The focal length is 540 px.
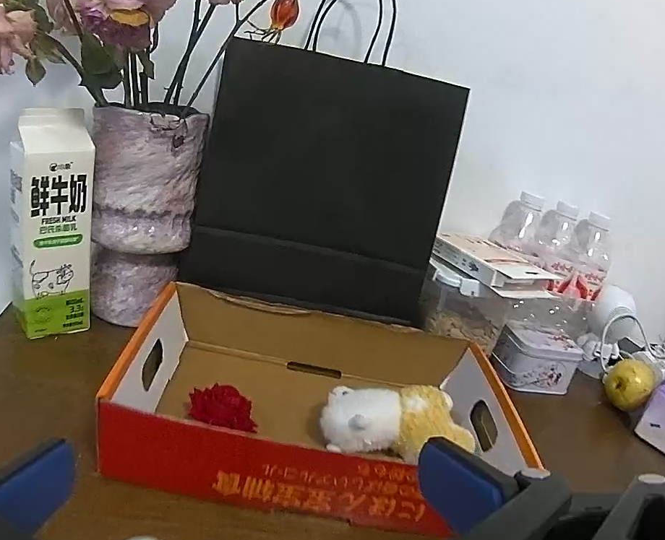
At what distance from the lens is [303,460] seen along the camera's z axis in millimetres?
339

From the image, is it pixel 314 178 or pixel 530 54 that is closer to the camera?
pixel 314 178

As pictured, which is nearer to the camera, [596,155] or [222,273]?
[222,273]

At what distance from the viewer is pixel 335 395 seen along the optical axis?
458 millimetres

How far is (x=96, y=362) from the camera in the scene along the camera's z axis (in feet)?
1.597

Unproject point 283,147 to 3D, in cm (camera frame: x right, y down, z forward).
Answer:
(-4.7, -12.4, 53.4)

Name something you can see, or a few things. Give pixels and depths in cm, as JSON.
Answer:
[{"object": "plush", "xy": [389, 418], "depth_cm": 43.9}, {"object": "box", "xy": [251, 465], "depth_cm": 34.0}]

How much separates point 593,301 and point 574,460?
0.916ft

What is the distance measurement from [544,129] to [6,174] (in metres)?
0.703

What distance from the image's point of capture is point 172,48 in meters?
0.572

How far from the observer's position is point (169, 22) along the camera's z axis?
1.848 ft

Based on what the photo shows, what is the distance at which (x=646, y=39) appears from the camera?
2.101 ft

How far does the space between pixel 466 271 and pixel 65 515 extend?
47.3cm

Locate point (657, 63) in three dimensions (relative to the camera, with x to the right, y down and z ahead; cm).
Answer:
(49.3, -30.9, 65.4)

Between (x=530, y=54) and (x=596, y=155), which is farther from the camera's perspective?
(x=596, y=155)

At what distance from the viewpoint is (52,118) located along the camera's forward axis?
45.8 cm

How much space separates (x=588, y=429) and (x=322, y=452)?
41.3 centimetres

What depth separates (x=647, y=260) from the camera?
30.17 inches
